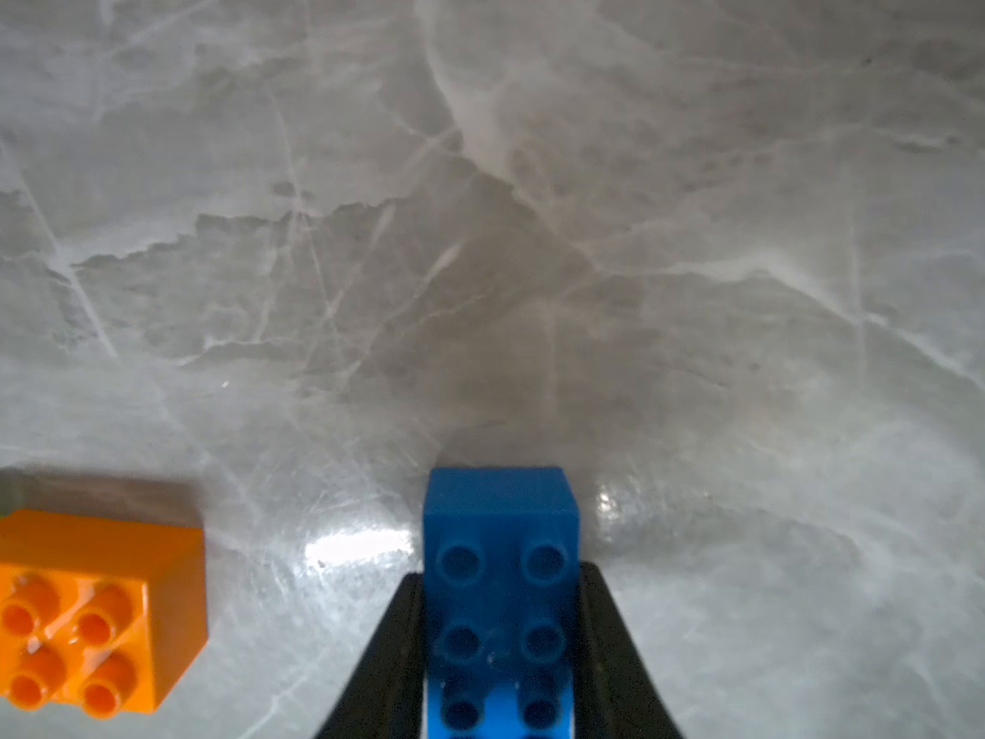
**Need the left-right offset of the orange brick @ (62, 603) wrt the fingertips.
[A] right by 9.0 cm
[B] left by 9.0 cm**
B

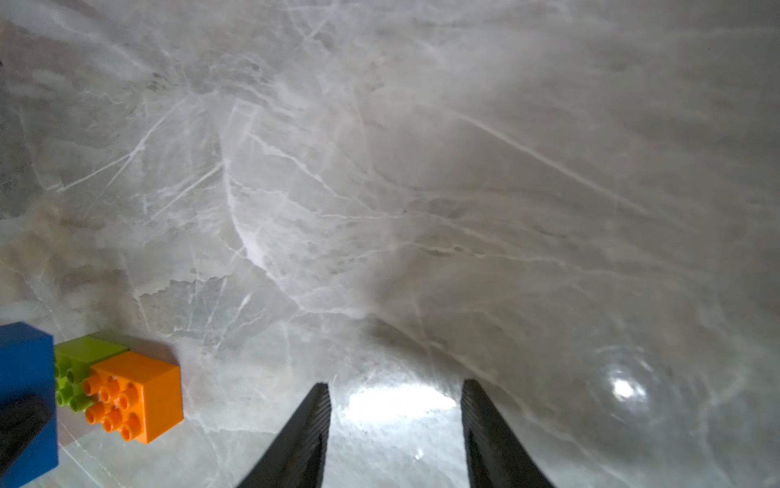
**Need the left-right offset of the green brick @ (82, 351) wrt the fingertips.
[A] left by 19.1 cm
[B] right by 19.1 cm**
A

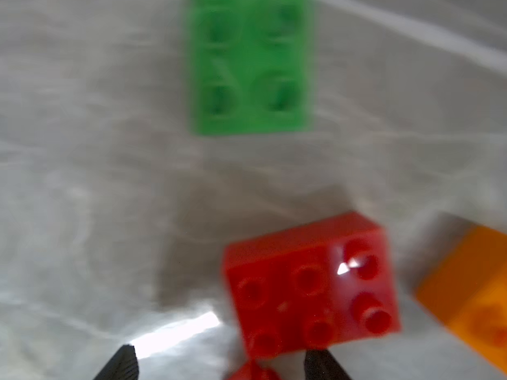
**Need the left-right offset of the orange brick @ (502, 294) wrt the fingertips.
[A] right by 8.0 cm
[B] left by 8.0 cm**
A

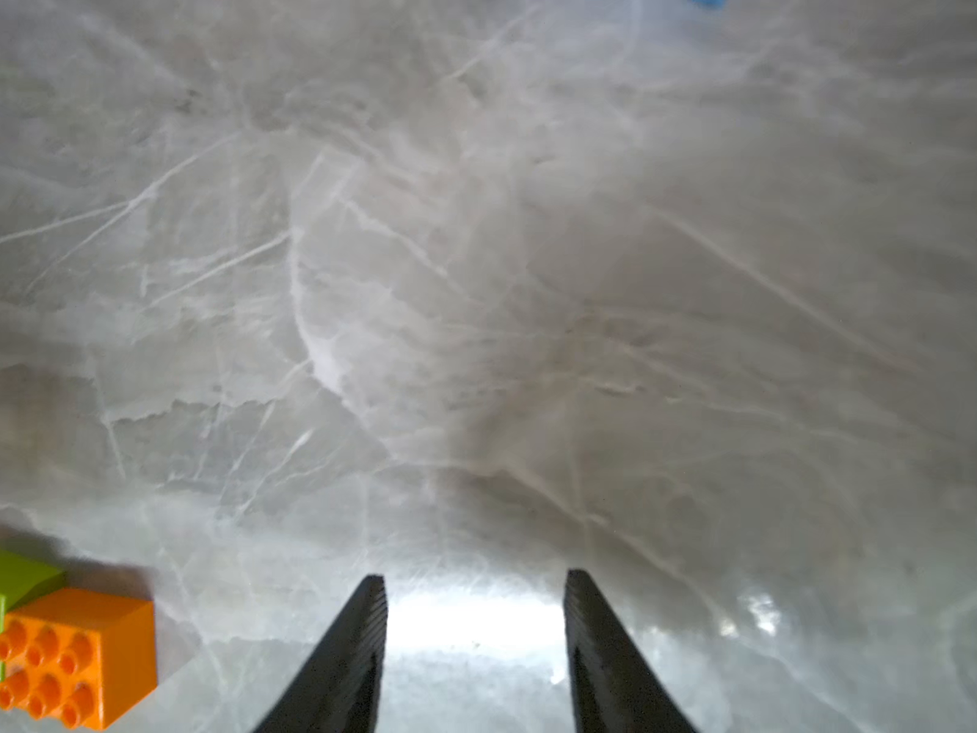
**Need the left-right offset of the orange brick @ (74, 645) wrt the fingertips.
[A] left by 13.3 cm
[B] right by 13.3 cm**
A

